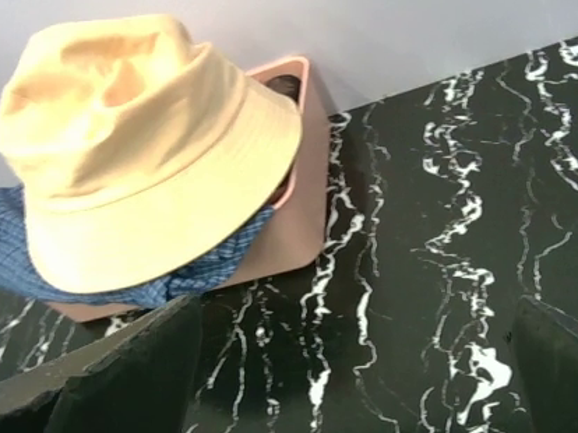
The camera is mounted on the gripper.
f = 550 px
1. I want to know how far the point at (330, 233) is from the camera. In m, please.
approximately 0.508 m
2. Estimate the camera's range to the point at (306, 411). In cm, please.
approximately 39.3 cm
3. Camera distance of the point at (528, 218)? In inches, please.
approximately 16.3 in
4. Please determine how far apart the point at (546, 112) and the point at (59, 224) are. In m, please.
approximately 0.425 m
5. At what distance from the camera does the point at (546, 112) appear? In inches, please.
approximately 19.1 in
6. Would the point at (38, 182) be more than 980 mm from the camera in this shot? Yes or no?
no
